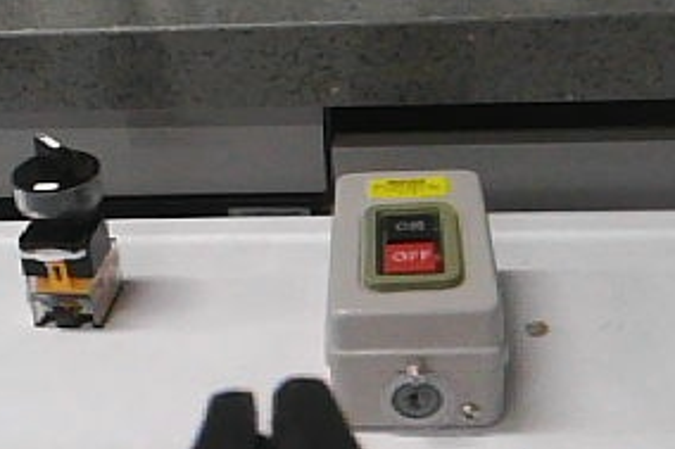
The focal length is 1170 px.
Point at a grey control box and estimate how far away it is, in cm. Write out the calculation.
Location: (417, 348)
Edge pixels: (329, 300), (500, 300)
Size in pixels = 500 - 329 = 171 px
Actual size ≈ 5.5 cm
Distance from the camera = focal length · actual size / size in pixels = 1170 · 5.5 / 171 = 37.6 cm
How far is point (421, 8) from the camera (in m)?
0.50
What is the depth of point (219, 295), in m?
0.49
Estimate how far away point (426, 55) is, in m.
0.49
